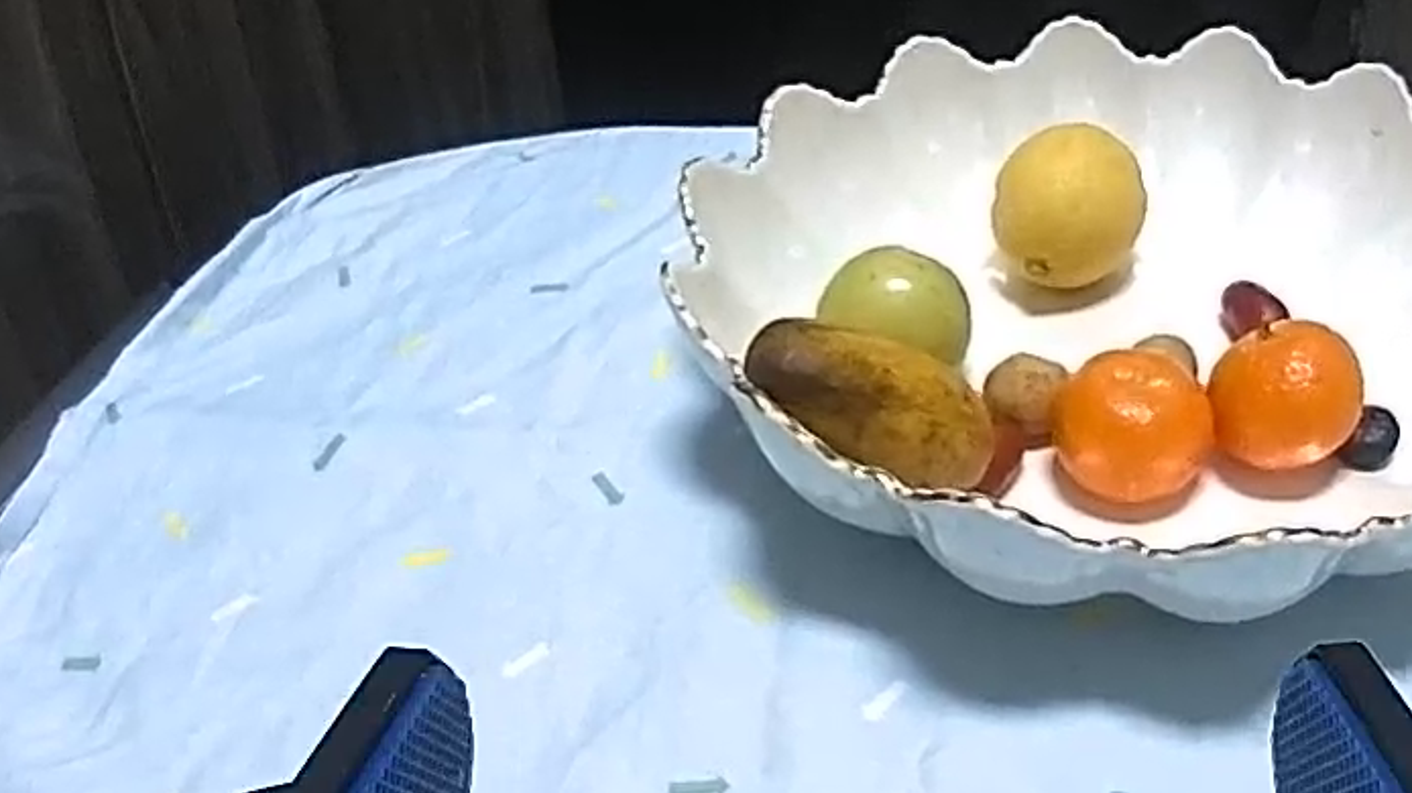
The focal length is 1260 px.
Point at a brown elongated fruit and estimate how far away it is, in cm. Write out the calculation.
Position in the image: (904, 413)
Edge pixels: (751, 346), (993, 452)
Size in pixels = √((993 − 751)² + (452 − 346)²) = 264 px
Physical size ≈ 6.9 cm
Depth = focal length × physical size ÷ size in pixels = 1260 × 6.9 ÷ 264 = 32.9 cm
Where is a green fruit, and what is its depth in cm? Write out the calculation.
Position in the image: (892, 293)
Edge pixels: (835, 276), (971, 320)
Size in pixels = √((971 − 835)² + (320 − 276)²) = 143 px
Physical size ≈ 4.2 cm
Depth = focal length × physical size ÷ size in pixels = 1260 × 4.2 ÷ 143 = 37.0 cm
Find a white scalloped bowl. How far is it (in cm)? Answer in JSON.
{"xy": [1388, 230], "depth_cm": 42.1}
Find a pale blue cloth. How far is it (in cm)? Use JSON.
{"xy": [418, 413], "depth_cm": 40.4}
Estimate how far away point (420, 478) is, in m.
0.377
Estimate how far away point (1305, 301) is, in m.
0.429
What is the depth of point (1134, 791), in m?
0.275
